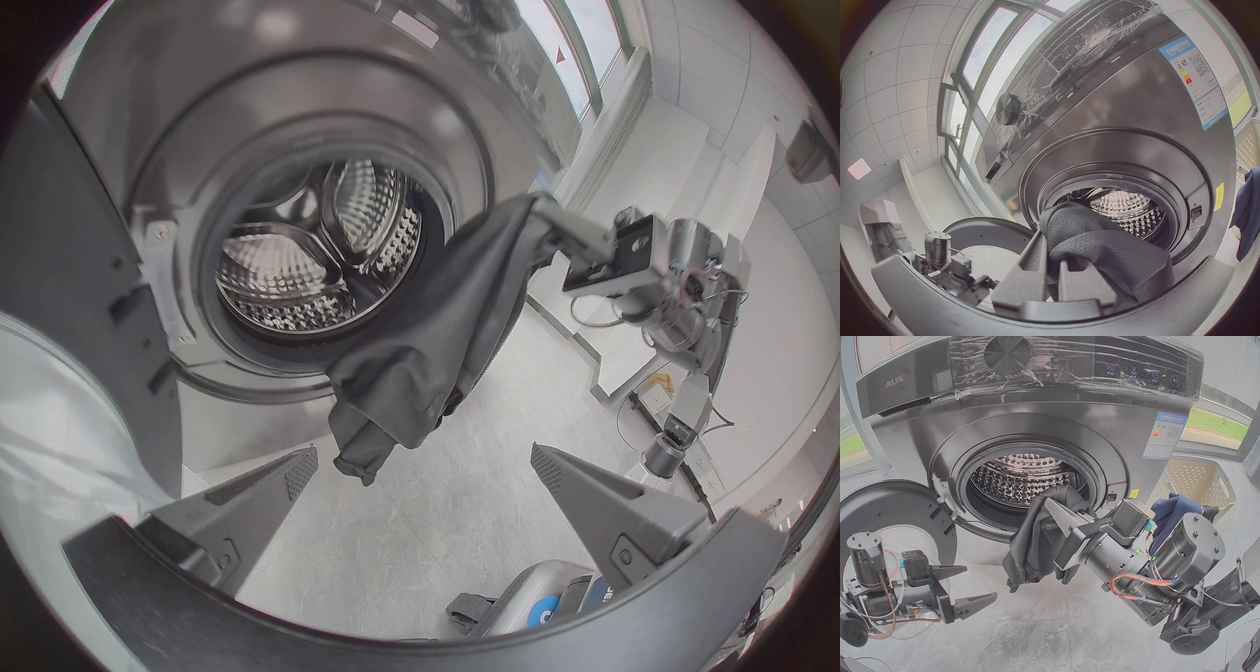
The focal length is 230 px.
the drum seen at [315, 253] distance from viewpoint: 0.491 m
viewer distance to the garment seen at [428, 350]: 0.157 m
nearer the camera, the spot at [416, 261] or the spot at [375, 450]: the spot at [375, 450]
